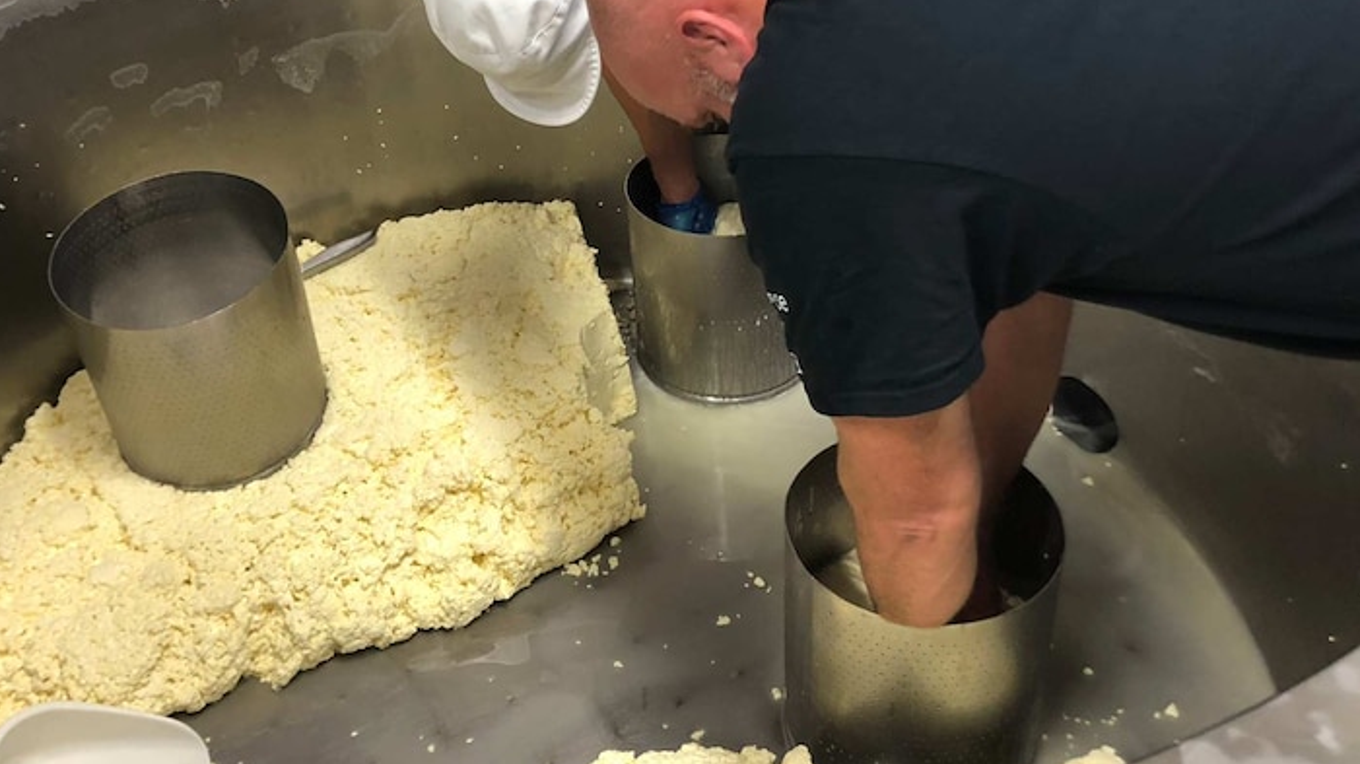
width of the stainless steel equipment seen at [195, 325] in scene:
0.23 m
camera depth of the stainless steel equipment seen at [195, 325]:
1.70 m
